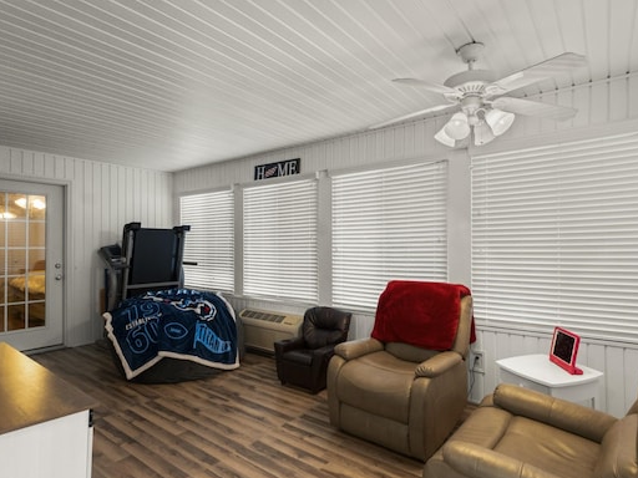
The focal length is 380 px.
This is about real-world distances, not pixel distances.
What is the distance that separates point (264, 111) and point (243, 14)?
58.4 inches

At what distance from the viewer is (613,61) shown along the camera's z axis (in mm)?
2403

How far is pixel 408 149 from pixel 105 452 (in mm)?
3502

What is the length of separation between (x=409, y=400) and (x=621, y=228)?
77.9 inches

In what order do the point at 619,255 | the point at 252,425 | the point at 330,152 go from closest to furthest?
the point at 619,255 < the point at 252,425 < the point at 330,152

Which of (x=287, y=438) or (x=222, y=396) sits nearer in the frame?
(x=287, y=438)

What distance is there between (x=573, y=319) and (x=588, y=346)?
0.22 m

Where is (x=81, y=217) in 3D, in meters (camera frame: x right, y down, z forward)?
(-3.30, -0.31, 5.50)

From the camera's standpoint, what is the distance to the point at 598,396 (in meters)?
2.67

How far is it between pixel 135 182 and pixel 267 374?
376 cm

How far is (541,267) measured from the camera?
295 centimetres

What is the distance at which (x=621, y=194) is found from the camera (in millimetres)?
2603

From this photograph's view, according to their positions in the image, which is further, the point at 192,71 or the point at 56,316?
the point at 56,316

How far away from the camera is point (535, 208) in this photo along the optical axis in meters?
2.97

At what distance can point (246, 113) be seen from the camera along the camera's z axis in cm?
356

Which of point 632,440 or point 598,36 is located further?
point 598,36

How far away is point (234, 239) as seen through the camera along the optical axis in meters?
5.57

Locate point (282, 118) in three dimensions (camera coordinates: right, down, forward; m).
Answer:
(-0.35, -1.19, 3.70)

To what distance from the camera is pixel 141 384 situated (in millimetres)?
4041

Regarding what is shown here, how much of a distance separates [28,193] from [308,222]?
3.66m

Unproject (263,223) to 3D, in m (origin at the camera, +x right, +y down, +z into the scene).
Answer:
(-0.74, -0.22, 5.18)

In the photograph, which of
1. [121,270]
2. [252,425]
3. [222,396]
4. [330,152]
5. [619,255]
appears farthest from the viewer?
[121,270]

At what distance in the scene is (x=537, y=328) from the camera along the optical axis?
2955 millimetres
